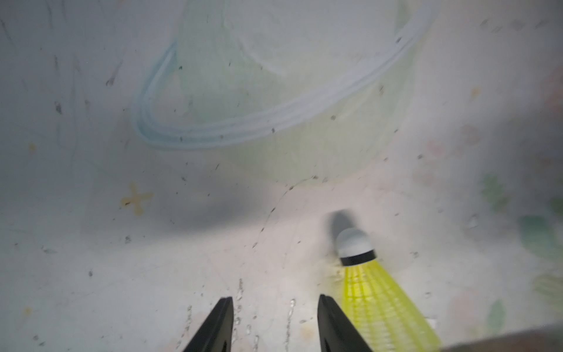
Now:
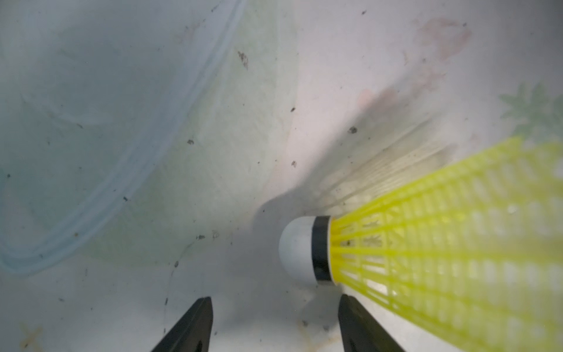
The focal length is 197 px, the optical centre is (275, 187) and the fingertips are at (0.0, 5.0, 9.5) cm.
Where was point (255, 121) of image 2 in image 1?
[374, 126]
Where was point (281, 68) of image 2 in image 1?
[398, 105]
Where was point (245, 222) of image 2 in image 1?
[346, 180]
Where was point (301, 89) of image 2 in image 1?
[404, 122]
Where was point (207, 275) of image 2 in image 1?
[309, 202]
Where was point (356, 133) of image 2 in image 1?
[420, 159]
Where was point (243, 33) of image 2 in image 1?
[386, 76]
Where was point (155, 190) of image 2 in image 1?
[297, 135]
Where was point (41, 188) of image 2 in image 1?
[208, 92]
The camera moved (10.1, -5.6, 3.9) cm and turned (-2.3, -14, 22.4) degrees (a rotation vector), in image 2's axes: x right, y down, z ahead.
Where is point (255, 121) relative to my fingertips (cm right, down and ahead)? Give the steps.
In image 1: (374, 126)
Lens distortion: small
With the camera's turn undone = (374, 126) rotated by (2.3, 14, -22.4) degrees = (405, 57)
Shift in x = 405 - 255 = 150 px
Pixels from centre = 405 - 275 = 130 px
Depth = (focal length * move right - pixels from centre * move ahead) / shift = (197 * 10.1 - 130 * 3.9) / 150 = (1989.7 - 507) / 150 = 1482.7 / 150 = 9.9 cm
Right of the camera: about -1.0 cm
Down from the camera: about -3.1 cm
Offset = (right, down, depth) - fingertips = (-1.0, -3.1, 9.9) - (0.0, 5.0, 9.5) = (-1.0, -8.1, 0.4) cm
Between the fingers? no
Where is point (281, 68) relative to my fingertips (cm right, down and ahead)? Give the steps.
In image 1: (398, 105)
Lens distortion: small
With the camera's turn undone = (398, 105) rotated by (2.3, 14, -22.4) degrees = (426, 18)
Shift in x = 426 - 281 = 145 px
Pixels from centre = 426 - 275 = 151 px
Depth = (focal length * move right - pixels from centre * move ahead) / shift = (197 * 10.1 - 151 * 3.9) / 145 = (1989.7 - 588.9) / 145 = 1400.8 / 145 = 9.7 cm
Right of the camera: about 0.3 cm
Down from the camera: about -5.5 cm
Offset = (right, down, depth) - fingertips = (0.3, -5.5, 9.7) - (0.0, 5.0, 9.5) = (0.3, -10.5, 0.2) cm
Between the fingers? no
